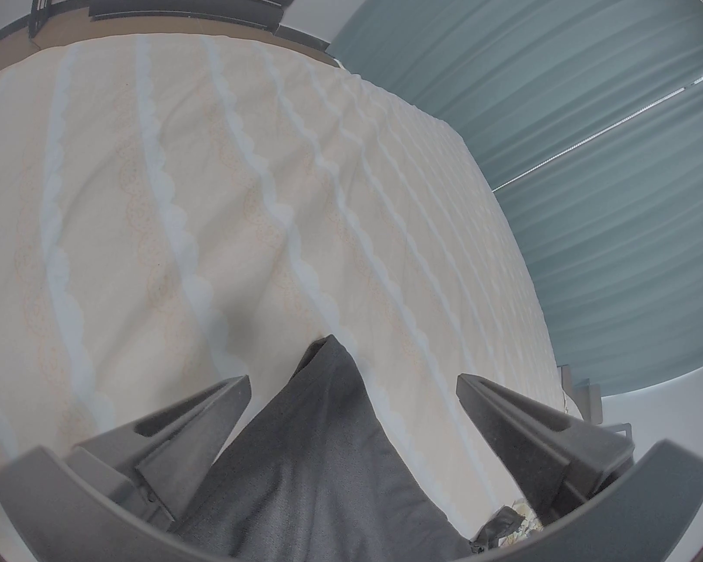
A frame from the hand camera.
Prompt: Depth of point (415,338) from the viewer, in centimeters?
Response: I'd estimate 21.9cm.

